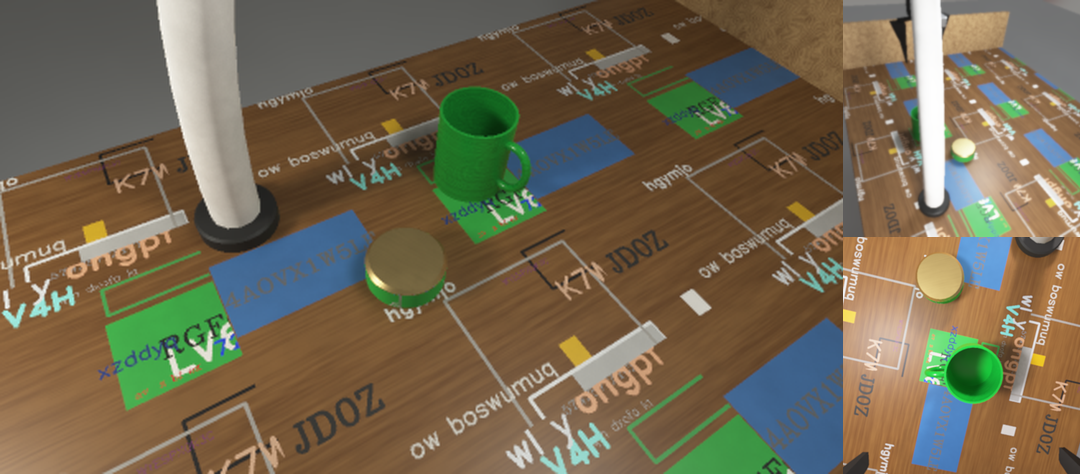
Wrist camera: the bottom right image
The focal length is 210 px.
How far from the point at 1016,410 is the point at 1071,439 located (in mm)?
132

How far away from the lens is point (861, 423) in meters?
0.428

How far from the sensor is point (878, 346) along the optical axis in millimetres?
413

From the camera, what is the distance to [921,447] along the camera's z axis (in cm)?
43.2

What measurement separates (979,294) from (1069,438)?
0.347 m

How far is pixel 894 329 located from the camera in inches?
16.14

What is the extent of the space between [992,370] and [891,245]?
11.79 inches

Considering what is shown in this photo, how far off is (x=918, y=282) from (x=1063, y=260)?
27.6 cm

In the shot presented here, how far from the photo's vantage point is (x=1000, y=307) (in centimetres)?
40.4

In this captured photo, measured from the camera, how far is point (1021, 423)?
0.425 metres

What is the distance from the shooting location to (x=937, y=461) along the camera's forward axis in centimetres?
43.4

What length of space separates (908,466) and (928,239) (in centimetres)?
44.7

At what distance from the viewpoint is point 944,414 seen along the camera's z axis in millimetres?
425

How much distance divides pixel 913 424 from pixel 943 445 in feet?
0.245

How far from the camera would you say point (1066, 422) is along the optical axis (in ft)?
1.391

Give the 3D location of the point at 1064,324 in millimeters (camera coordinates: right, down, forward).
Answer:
(201, -62, 405)

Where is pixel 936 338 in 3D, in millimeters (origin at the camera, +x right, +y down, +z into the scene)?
(-49, -34, 411)

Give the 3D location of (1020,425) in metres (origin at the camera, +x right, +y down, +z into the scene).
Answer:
(0.120, 0.143, 0.425)
